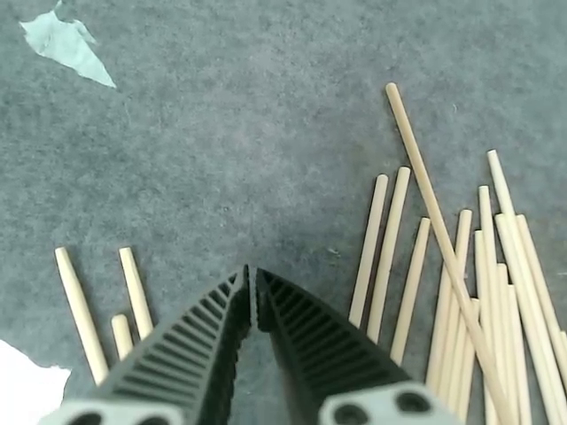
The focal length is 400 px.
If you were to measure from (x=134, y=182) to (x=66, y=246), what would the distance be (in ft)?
0.122

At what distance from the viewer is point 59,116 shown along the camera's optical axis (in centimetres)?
17.0

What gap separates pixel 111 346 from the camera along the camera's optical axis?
16.2 centimetres

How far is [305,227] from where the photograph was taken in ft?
0.622

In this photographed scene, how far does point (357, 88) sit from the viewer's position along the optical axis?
20.8 centimetres

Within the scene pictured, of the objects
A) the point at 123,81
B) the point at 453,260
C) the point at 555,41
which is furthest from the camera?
the point at 555,41

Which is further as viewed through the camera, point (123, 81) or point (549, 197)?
point (549, 197)

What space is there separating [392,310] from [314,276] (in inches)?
1.68

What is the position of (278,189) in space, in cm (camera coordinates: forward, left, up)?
(18.9, 0.2, 1.1)

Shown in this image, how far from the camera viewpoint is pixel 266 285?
0.401 ft

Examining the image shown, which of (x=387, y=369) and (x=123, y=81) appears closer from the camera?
(x=387, y=369)

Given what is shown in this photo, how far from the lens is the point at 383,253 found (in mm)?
195

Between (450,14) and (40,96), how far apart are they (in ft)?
0.712

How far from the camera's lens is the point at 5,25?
6.71 inches

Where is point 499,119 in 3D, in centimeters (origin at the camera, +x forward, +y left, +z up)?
(22.6, -12.2, 5.3)

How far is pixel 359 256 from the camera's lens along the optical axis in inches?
7.65

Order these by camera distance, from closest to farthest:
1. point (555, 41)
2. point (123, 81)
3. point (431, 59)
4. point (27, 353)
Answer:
point (27, 353) < point (123, 81) < point (431, 59) < point (555, 41)

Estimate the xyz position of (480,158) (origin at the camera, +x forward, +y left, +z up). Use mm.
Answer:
(219, -108, 30)

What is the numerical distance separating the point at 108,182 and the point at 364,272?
0.122 metres

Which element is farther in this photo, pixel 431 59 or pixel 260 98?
pixel 431 59

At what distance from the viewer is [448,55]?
0.225m

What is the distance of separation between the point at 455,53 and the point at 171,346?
0.218 metres
